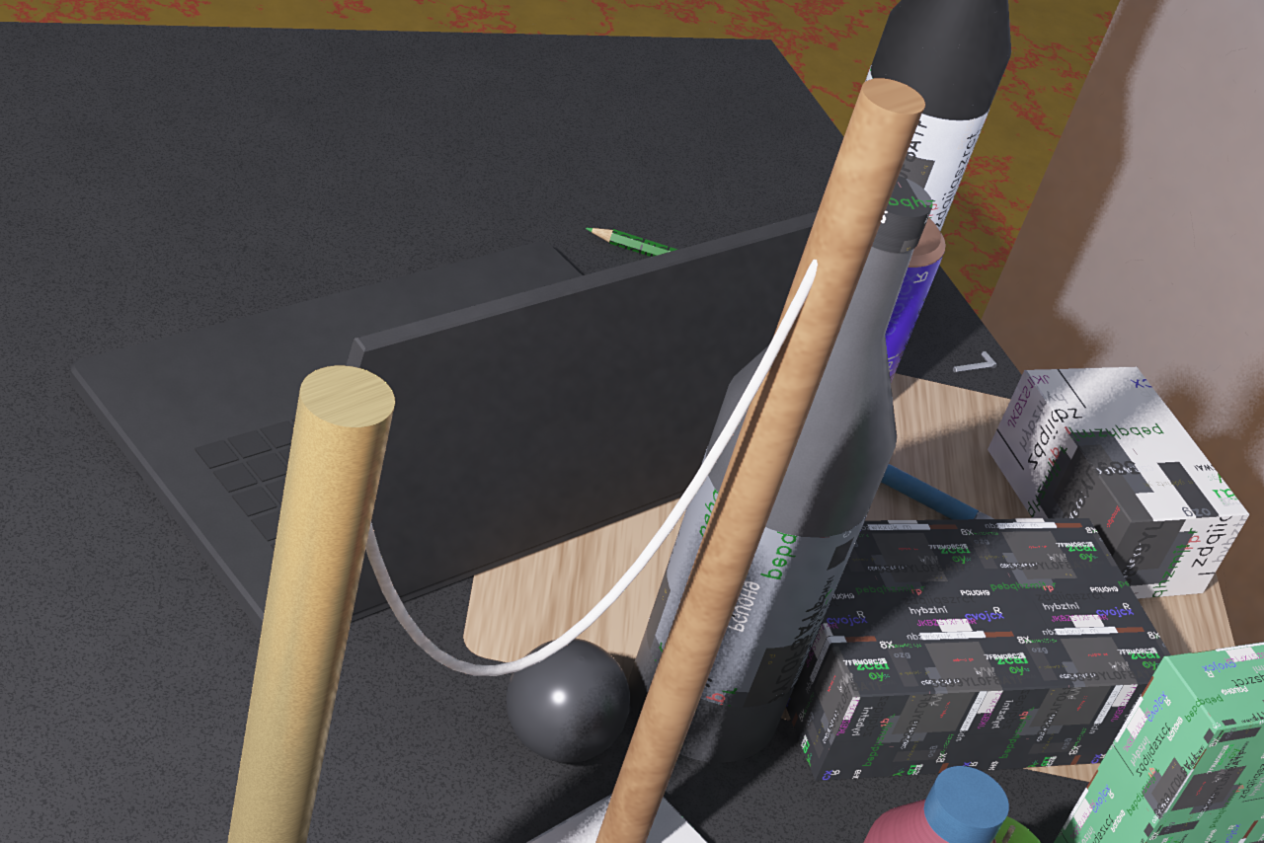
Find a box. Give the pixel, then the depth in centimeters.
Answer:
[1119, 474], 105.4 centimeters

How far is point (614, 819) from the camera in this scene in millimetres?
817

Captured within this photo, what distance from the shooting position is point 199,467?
0.97m

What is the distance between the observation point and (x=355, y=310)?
109.2 cm

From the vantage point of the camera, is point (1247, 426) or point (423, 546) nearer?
point (423, 546)

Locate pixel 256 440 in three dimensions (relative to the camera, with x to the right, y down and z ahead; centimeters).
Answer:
(-19.3, 1.0, 98.9)

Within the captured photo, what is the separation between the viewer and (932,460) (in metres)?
1.13

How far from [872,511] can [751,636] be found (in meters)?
0.24

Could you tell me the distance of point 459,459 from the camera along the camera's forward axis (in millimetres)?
871

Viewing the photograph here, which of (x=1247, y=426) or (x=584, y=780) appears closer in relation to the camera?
(x=584, y=780)

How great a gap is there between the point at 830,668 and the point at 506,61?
62.6 centimetres

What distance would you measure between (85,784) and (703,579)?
0.29 metres

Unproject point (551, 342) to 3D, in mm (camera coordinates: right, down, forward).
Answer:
(-35, -35, 843)

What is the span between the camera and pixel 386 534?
88.1cm

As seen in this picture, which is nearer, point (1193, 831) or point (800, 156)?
point (1193, 831)

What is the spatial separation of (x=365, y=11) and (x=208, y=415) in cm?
214.4

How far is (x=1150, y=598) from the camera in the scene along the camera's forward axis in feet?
3.54

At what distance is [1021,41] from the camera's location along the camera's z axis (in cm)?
350.2

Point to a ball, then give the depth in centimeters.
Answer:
(569,703), 85.4 centimeters
